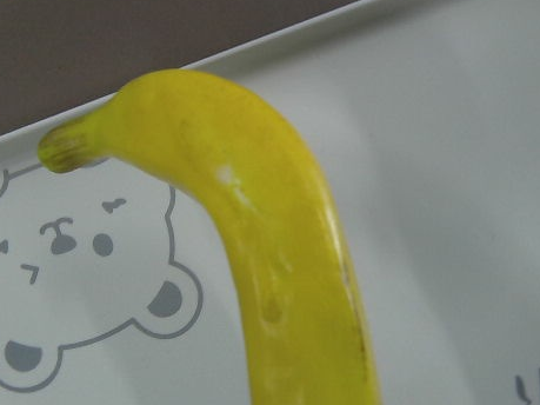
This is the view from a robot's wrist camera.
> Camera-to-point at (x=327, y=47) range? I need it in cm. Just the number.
24.9
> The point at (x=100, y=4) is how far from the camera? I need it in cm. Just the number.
25.5
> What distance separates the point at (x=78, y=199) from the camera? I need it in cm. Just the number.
24.9
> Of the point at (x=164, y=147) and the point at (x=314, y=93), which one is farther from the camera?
point at (x=314, y=93)
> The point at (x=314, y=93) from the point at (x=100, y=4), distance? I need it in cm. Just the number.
10.8
